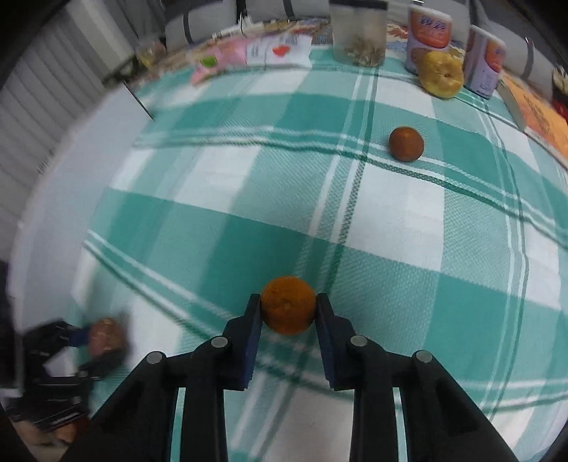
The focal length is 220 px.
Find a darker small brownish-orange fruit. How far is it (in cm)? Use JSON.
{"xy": [288, 300], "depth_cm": 10.5}
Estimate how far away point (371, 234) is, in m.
0.146
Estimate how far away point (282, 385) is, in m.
0.123
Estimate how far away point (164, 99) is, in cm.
31.7
